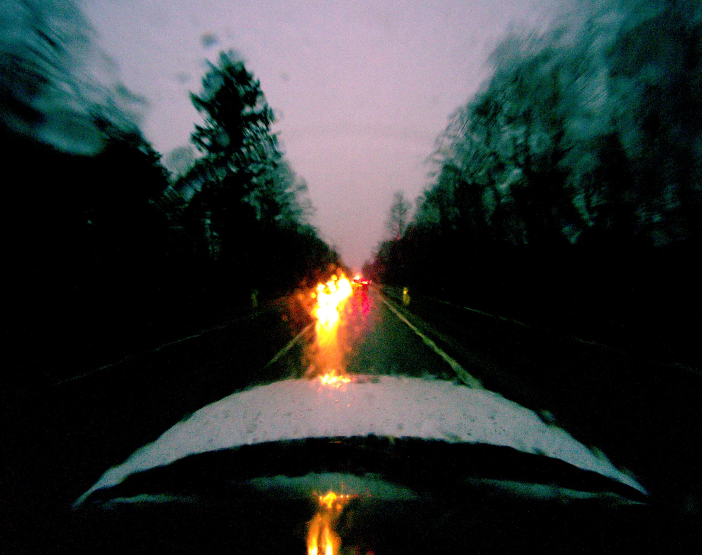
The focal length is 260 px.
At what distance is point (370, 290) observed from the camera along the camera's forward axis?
82.4 ft

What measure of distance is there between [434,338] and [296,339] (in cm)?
349

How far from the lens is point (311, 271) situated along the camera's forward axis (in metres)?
61.8

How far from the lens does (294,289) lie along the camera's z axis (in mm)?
41539

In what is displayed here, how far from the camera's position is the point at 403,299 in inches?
605

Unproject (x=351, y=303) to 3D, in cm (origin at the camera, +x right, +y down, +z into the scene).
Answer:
(-38, 263, 2515)

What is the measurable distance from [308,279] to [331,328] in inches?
2160

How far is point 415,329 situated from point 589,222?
9530mm

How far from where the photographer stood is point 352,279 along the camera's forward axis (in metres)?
25.2

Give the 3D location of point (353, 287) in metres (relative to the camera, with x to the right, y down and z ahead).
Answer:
(-0.23, 1.07, 25.21)

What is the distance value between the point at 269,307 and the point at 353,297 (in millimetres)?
10356

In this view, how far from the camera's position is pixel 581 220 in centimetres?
1192

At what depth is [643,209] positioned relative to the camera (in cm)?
894

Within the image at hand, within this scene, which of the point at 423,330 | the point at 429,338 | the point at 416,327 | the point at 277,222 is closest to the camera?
the point at 429,338

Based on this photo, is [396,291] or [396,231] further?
[396,231]

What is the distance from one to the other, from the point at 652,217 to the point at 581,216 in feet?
9.70

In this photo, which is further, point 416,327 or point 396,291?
point 396,291

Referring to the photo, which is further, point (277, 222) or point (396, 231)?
point (396, 231)

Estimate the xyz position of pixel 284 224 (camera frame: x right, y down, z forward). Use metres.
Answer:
(-8.85, -6.24, 32.48)

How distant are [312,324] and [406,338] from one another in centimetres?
327

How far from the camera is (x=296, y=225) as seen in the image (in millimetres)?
33167

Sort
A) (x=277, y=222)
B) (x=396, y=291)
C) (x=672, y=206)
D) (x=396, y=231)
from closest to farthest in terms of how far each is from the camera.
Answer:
(x=672, y=206)
(x=396, y=291)
(x=277, y=222)
(x=396, y=231)

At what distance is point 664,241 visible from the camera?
8.00 metres
